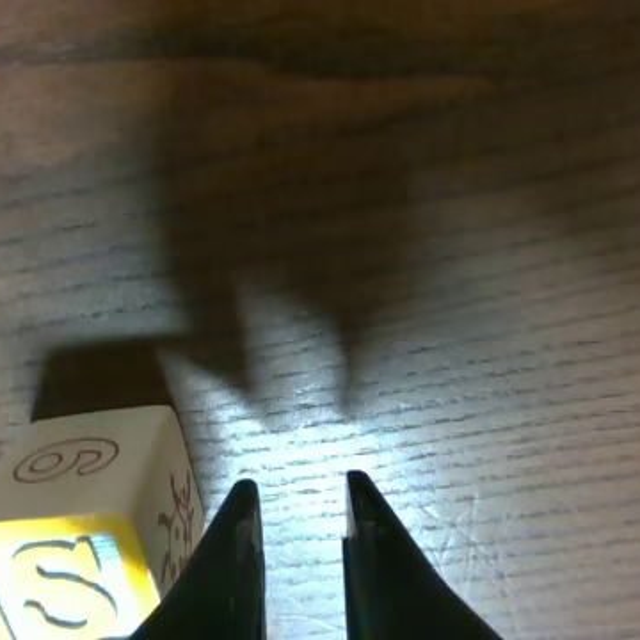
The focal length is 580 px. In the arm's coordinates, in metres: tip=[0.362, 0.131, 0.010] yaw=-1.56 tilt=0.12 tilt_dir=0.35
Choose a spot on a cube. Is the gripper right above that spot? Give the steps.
Cube: at (73, 532)
Where the gripper would land: (291, 464)
Gap right in the image ≈ -0.031 m
Gap up in the image ≈ 0.005 m (measured parallel to the ground, though from here the point appears below the landing spot)
Image right, in the arm's axes = (cos(yaw), sin(yaw)) = (cos(-1.56), sin(-1.56)) = (0.011, -1.000)
Image up, in the arm's axes = (-sin(yaw), cos(yaw)) = (1.000, 0.011)
Move = gap right × image right + gap up × image up = -0.031 × (0.011, -1.000) + 0.005 × (1.000, 0.011) = (0.005, 0.031) m
Target = tip + move = (0.362, 0.131) + (0.005, 0.031) = (0.367, 0.162) m
Distance to move = √(0.005² + 0.031²) = 0.031 m
Lined up (within 0.02 m)? 0.031 ≥ 0.02, so no
